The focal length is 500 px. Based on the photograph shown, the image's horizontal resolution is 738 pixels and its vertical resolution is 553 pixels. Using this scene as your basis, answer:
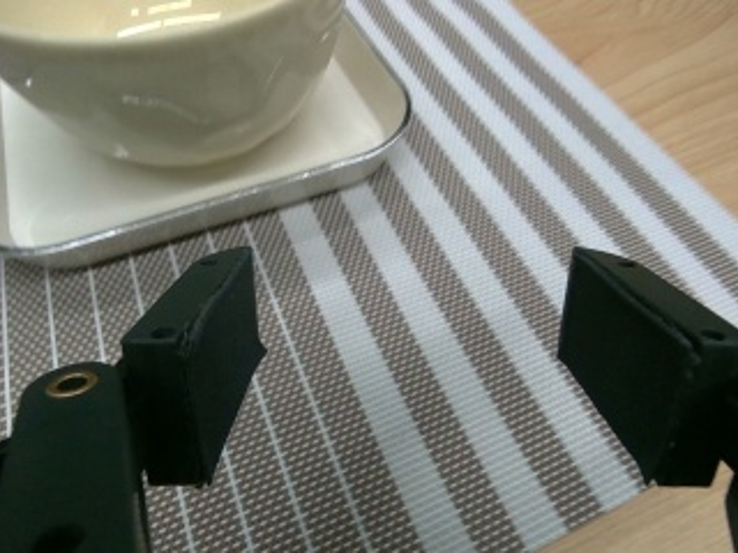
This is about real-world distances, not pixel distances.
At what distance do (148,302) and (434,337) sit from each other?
0.289 ft

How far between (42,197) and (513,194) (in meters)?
0.166

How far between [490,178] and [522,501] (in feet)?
0.366

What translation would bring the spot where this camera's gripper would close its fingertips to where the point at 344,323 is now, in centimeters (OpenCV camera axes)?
(-1.8, 1.2, 4.0)

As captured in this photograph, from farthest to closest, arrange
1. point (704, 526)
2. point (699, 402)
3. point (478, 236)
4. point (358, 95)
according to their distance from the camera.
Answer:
point (358, 95), point (478, 236), point (704, 526), point (699, 402)

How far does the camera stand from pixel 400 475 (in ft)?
0.421

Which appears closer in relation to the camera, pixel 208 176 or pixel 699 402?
pixel 699 402

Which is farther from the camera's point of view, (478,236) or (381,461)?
(478,236)

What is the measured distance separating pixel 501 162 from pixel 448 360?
86mm

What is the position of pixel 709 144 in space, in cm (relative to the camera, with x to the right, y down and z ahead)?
(13.8, -5.4, 20.1)

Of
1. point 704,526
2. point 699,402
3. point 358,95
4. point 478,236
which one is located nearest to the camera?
point 699,402

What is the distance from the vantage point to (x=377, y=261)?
0.164m

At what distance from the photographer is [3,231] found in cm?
16.2

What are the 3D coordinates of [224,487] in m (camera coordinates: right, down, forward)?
(-0.036, 0.053, 0.126)

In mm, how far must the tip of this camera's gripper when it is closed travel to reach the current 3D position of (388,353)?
41

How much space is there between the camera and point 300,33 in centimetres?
13.7

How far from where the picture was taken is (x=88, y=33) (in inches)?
7.25

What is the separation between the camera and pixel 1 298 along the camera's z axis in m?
0.154

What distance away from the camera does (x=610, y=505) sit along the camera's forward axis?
4.93 inches

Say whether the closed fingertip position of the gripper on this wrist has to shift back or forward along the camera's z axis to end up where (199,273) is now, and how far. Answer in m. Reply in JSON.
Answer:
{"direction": "back", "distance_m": 0.019}

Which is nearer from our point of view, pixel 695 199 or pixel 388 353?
pixel 388 353

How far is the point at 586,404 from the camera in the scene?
14.0 centimetres

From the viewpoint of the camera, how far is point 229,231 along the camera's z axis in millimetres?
170

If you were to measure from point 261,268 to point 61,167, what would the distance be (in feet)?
0.290

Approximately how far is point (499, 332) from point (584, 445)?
0.038m

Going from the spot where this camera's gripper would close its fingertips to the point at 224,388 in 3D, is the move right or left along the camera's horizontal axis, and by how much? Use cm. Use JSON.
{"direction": "left", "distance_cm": 3.5}

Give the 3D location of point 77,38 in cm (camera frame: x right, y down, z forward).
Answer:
(-6.6, -5.4, 11.3)
